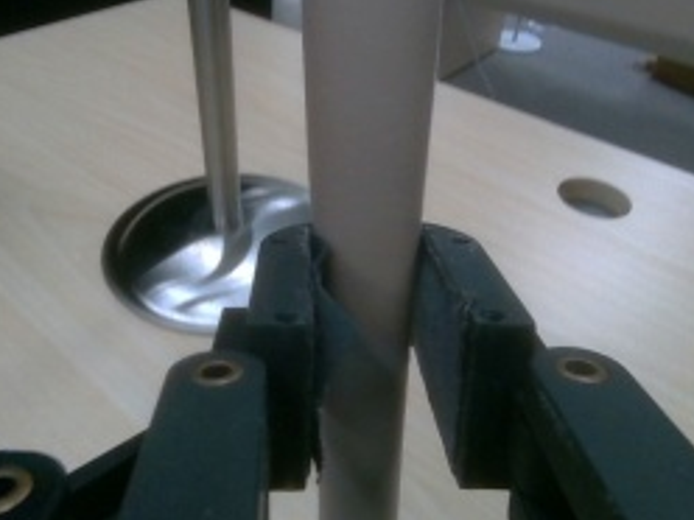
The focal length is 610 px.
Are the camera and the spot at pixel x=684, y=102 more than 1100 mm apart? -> yes
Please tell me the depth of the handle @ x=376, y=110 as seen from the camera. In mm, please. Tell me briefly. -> Estimated at 79 mm.
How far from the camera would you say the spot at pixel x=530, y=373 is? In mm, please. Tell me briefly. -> 74 mm or so.
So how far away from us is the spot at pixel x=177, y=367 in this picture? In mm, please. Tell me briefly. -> About 70 mm from the camera.
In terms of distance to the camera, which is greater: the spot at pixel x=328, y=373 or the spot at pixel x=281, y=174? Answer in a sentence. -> It's the spot at pixel x=281, y=174.
